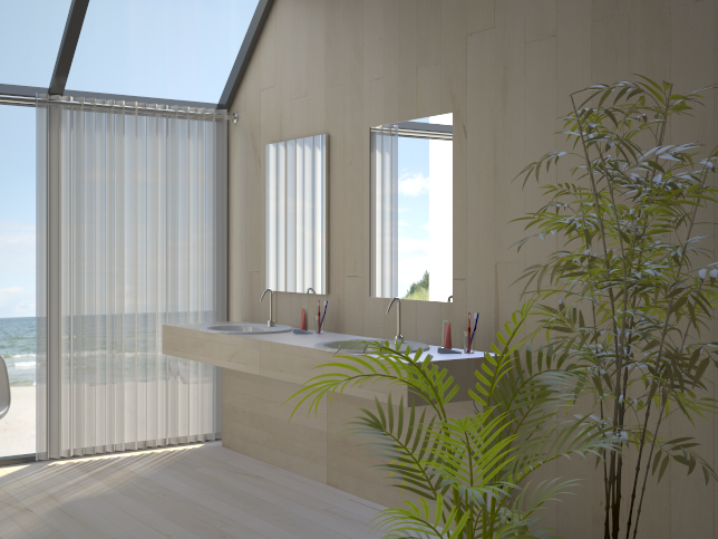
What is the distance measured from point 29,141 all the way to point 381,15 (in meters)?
11.6

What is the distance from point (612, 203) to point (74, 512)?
9.85 feet

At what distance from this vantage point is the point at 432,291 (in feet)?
15.2

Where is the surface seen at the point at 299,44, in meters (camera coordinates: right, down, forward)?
(-0.34, -1.28, 5.59)

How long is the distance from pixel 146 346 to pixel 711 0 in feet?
12.5

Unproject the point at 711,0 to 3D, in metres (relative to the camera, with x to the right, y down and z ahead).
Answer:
(1.20, -0.92, 3.36)

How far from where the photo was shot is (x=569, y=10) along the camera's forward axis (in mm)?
3896

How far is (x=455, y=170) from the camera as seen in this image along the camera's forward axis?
4.48m

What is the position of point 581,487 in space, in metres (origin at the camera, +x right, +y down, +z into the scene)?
(0.87, 0.85, 3.88)

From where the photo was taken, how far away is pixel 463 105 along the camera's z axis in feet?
14.5

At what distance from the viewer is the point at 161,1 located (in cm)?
1589

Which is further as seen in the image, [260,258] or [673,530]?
[260,258]

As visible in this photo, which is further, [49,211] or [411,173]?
[49,211]

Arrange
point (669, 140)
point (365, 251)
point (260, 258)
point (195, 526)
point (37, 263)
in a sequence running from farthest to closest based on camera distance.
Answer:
point (260, 258), point (37, 263), point (365, 251), point (195, 526), point (669, 140)

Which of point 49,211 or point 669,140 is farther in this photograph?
point 49,211

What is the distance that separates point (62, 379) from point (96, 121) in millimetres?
1517

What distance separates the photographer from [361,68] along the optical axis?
16.7ft

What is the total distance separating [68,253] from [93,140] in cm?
68

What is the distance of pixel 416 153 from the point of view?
15.5ft

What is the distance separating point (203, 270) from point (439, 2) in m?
2.40

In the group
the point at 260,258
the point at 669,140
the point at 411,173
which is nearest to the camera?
the point at 669,140

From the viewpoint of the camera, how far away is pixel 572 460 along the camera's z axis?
391cm

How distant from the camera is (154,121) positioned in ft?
19.4
